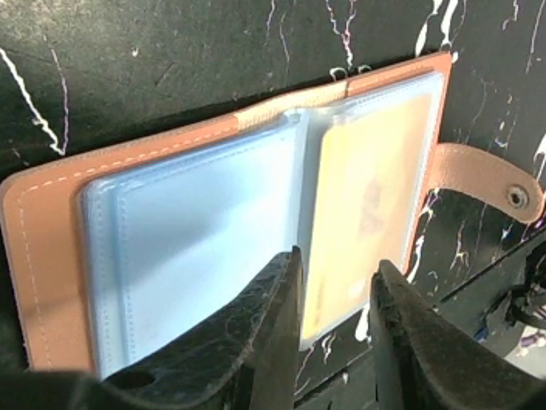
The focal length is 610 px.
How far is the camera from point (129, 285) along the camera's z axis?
0.153 metres

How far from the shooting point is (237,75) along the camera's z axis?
157 millimetres

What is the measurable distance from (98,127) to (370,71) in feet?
0.304

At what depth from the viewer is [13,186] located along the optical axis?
0.124 m

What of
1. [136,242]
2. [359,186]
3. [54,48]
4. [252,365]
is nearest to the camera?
[252,365]

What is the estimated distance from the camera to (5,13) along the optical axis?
4.46 inches

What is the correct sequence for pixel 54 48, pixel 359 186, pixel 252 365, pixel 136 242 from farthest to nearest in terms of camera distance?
pixel 359 186, pixel 136 242, pixel 54 48, pixel 252 365

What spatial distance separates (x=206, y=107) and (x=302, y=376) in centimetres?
14.2

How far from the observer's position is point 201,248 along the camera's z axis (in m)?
0.165

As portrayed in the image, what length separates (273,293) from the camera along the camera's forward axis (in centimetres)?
11.4

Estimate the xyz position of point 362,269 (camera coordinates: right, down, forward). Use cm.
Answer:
(3.4, 2.4, 22.8)

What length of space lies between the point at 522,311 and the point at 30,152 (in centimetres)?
39.4

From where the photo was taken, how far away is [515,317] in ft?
1.439

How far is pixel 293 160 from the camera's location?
0.171 metres

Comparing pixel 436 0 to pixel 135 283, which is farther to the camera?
pixel 436 0

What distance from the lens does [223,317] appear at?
0.102 m

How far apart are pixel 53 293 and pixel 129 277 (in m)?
0.017

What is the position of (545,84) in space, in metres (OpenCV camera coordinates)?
(0.140, -0.062, 0.297)

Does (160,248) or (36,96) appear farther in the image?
(160,248)

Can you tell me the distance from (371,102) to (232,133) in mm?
52

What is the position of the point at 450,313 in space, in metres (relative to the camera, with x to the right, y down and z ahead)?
(0.106, 0.065, 0.355)

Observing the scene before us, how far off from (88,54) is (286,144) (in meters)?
0.058
